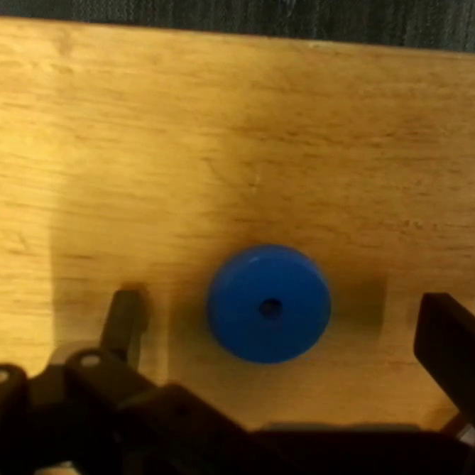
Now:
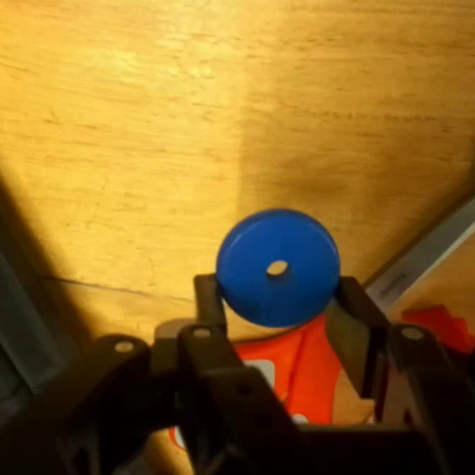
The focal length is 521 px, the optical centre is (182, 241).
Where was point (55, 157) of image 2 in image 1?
[26, 300]
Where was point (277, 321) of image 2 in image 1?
moved
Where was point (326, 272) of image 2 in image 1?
moved
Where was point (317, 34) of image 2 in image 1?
[396, 127]
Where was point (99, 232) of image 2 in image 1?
hidden
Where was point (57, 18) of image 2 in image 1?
[29, 108]
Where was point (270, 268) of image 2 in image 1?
moved
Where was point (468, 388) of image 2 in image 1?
on the gripper
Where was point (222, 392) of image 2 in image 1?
on the gripper
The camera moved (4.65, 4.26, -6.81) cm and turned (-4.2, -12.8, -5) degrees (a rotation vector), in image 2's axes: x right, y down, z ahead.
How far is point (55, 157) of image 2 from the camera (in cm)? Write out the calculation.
Same point in image 1: (26, 300)
Lens distortion: small
Without the rotation = (26, 300) rotated by (4.2, 12.8, 5) degrees = (144, 252)
Shift in y = 252 - 157 = 95 px
Pixels from centre = 252 - 241 = 11 px
Depth = (focal length · move down - pixels from centre · move ahead) / shift = (521 · 4.26 - 11 · (-6.81)) / 95 = (2219.46 - (-74.91)) / 95 = 2294.37 / 95 = 24.2 cm
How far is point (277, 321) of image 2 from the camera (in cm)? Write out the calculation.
Same point in image 1: it moved, so can't triangulate
Depth ≈ 15.9 cm
